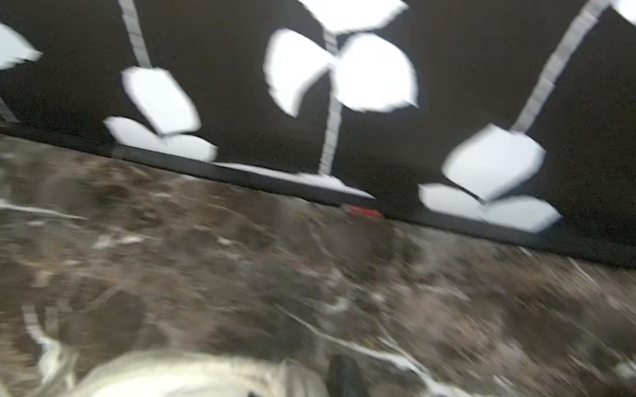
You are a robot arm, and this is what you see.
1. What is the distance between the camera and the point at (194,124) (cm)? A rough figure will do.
I'd say 44 cm.
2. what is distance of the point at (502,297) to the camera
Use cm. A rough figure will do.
The point at (502,297) sits about 39 cm away.
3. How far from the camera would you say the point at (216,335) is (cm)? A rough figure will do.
Estimated at 35 cm.
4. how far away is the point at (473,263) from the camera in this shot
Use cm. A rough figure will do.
41 cm from the camera.
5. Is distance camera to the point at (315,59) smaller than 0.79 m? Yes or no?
yes
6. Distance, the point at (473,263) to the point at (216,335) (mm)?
Somewhere around 260 mm.
